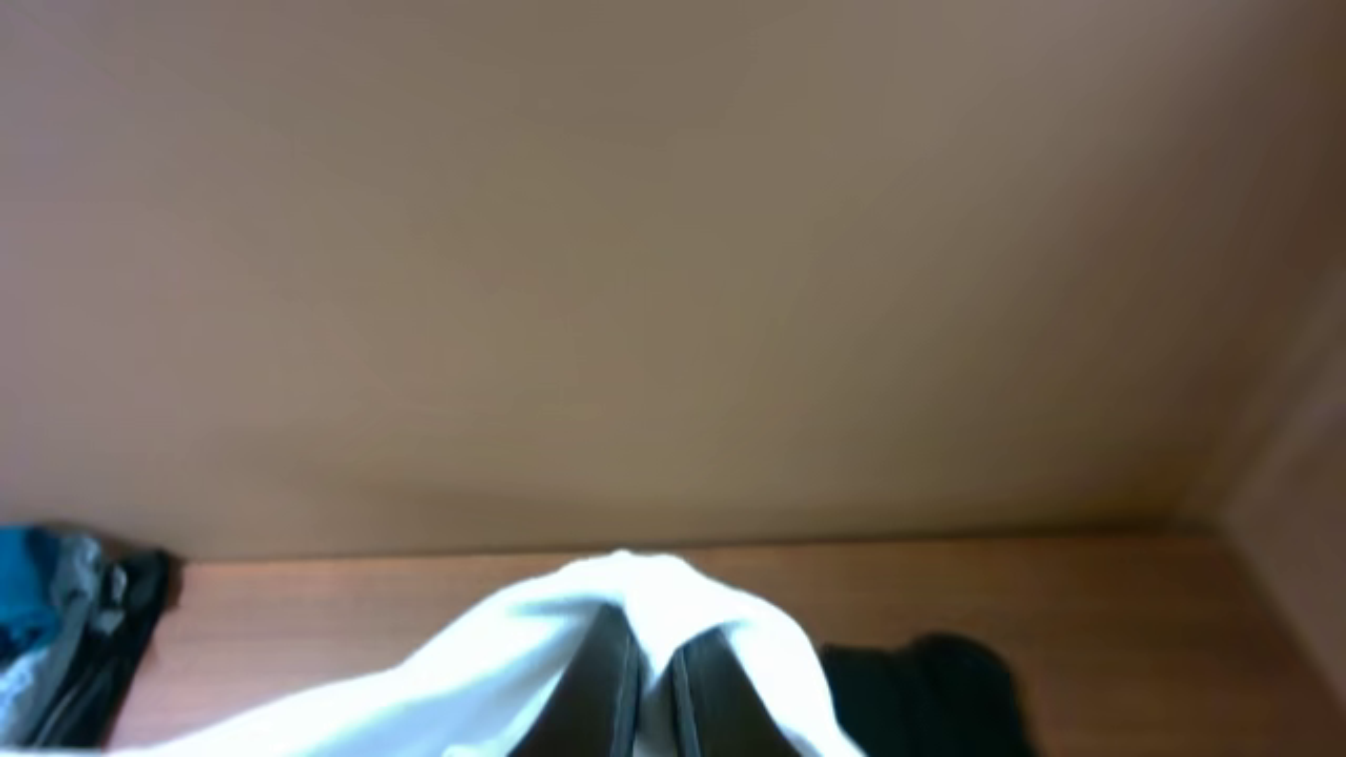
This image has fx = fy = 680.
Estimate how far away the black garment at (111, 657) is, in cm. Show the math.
Real size ≈ 6.0 cm
Edge pixels: (81, 643), (134, 669)
Size in the image = √((134 - 81)² + (669 - 643)²) = 59 px
Distance from the camera = focal length · real size / size in the image = 680 · 6.0 / 59 = 69.2 cm
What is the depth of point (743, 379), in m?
0.545
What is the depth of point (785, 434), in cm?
58.6
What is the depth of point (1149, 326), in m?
0.486
